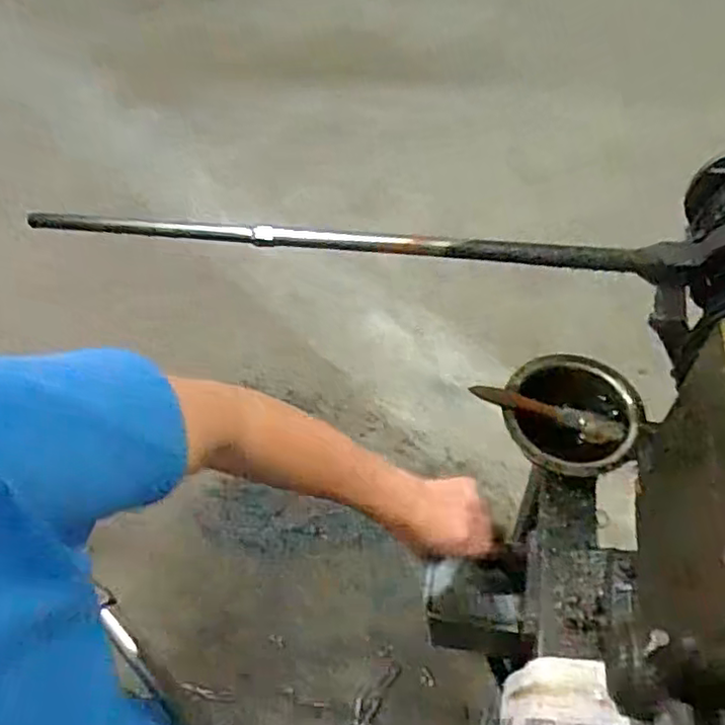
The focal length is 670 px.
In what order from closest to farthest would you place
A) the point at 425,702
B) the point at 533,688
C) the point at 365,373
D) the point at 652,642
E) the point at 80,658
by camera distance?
the point at 80,658 < the point at 652,642 < the point at 533,688 < the point at 425,702 < the point at 365,373

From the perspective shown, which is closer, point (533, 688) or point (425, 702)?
point (533, 688)

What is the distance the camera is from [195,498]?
1.441 m

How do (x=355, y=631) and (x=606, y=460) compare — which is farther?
(x=355, y=631)

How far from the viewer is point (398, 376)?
1.586m

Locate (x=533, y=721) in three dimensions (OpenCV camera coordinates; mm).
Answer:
(140, 295, 546)

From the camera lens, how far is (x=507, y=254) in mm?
575

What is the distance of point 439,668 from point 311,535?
1.183 ft

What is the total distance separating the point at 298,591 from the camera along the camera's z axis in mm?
1341

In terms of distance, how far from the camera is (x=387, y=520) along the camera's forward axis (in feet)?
1.854

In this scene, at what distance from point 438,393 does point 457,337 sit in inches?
10.08

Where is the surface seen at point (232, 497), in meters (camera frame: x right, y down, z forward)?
(-0.284, 0.295, 1.452)

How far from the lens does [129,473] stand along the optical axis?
339 millimetres

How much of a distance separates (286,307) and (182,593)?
30.87 inches

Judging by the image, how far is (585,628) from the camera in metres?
0.590

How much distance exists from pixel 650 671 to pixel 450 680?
33.63 inches

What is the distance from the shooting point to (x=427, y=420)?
1.569m

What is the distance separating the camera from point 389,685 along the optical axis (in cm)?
122.9

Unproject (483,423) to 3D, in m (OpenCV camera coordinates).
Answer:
(0.278, 0.141, 1.528)

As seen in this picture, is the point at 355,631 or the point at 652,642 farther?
the point at 355,631

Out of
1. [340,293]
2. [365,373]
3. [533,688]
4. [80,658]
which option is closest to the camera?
[80,658]

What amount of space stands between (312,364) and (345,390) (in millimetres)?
105

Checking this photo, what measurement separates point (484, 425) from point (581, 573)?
916mm
